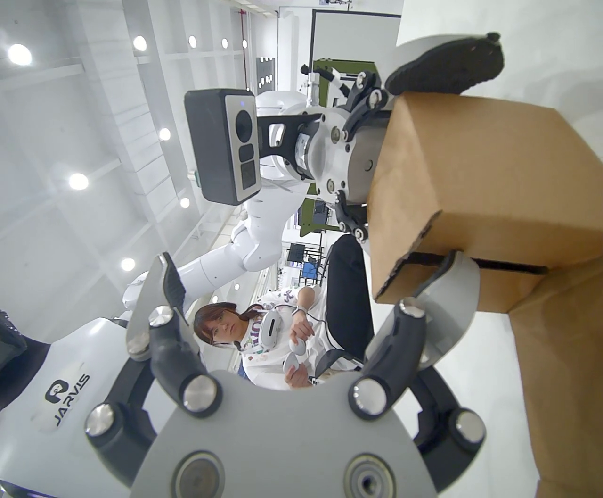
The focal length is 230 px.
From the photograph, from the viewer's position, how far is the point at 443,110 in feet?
0.31

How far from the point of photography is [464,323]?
2.76 inches

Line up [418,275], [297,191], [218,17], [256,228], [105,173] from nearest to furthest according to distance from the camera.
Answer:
[418,275]
[297,191]
[256,228]
[105,173]
[218,17]

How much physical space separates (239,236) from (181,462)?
46.3 centimetres

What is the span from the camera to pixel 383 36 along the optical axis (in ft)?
3.63

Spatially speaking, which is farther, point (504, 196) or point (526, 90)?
point (526, 90)

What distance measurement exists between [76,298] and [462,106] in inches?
201.01

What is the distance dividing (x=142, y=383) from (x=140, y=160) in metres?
5.16

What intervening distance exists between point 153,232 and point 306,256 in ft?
10.85

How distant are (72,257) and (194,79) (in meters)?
4.14

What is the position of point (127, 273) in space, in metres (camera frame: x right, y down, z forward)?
(-3.243, 0.716, 4.198)

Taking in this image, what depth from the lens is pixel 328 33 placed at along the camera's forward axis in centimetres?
114.2

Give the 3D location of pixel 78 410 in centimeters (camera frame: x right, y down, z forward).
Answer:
(-30.8, 24.8, 28.1)

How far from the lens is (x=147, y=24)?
11.558 ft

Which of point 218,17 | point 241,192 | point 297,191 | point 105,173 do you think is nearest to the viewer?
point 241,192

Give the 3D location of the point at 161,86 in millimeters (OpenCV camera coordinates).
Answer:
(-2521, -2811, 4058)

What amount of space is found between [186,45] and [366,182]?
232.17 inches

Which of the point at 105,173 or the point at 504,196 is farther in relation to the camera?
the point at 105,173

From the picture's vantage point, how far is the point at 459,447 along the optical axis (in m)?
0.05

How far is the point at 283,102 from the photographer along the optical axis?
0.23 m

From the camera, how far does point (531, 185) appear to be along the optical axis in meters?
0.07

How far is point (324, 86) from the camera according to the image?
0.67 m

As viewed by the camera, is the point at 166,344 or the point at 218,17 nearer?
the point at 166,344
